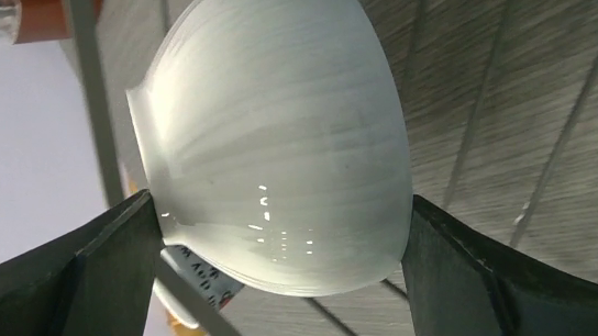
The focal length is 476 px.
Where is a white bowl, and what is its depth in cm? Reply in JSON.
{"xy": [277, 160], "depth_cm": 11.3}
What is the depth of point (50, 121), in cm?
58.9
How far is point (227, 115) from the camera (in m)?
0.116
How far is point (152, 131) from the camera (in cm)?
12.8
